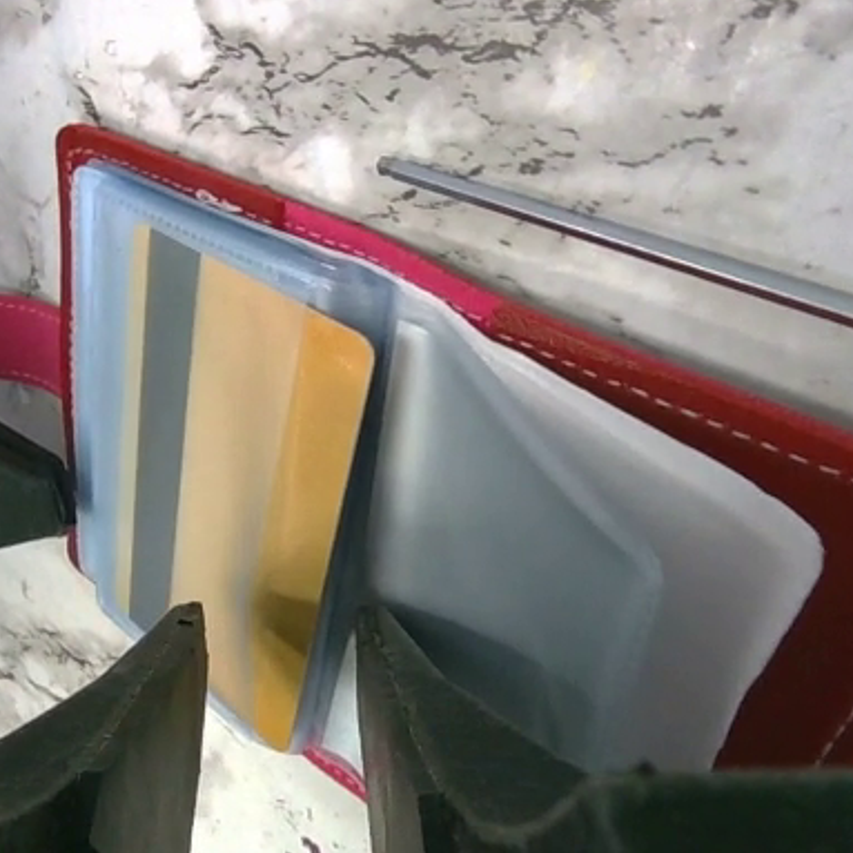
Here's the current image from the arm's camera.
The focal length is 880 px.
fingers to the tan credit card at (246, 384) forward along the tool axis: 0.9 inches
